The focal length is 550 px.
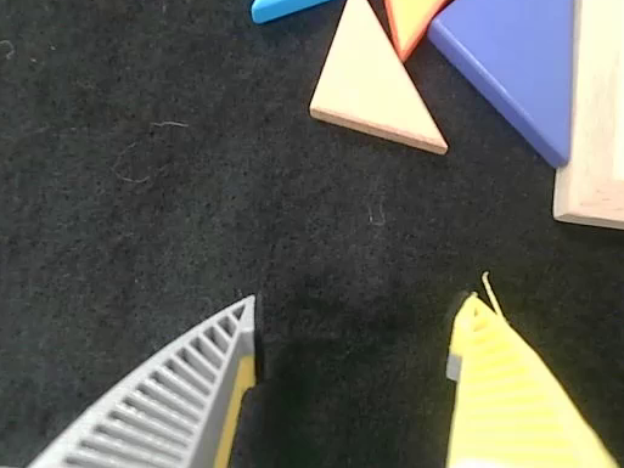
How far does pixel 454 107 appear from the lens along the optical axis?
0.468 ft

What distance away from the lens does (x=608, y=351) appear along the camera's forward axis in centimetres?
13.7

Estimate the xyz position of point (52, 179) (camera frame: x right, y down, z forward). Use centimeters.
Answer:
(-6.7, -1.4, 14.0)

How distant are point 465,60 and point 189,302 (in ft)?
0.298

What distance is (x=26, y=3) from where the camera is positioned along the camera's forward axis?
0.479 ft

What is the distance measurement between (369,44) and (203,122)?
0.046 metres

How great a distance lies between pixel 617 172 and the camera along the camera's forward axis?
0.134 meters

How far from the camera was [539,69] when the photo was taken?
0.445 feet

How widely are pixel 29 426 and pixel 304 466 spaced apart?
0.068m

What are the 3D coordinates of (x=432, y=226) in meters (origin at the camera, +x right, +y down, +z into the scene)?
(0.030, -0.002, 0.140)

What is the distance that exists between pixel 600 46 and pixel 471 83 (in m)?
0.030

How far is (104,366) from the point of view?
0.446 ft

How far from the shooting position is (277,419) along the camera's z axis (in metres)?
0.135

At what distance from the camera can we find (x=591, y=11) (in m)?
0.136

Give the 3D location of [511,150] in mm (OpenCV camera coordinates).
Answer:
(50, -21, 142)

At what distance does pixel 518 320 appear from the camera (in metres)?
0.138

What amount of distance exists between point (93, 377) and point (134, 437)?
2.28 inches

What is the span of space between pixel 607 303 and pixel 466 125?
55mm
